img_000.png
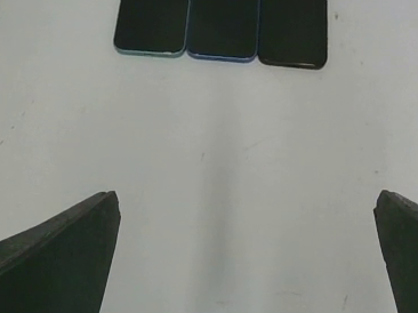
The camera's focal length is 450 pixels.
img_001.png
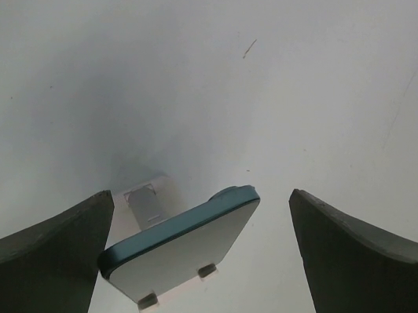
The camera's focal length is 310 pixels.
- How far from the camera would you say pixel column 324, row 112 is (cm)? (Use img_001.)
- 34.3 cm.
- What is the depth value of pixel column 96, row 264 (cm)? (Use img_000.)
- 13.3 cm.
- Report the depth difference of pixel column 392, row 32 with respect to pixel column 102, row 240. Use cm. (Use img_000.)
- 31.4 cm.
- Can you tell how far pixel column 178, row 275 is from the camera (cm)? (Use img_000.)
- 37.4 cm.
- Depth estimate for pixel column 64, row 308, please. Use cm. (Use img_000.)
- 11.1 cm.
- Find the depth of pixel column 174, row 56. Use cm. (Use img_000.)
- 44.1 cm.
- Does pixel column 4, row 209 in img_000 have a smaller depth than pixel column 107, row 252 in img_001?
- No.
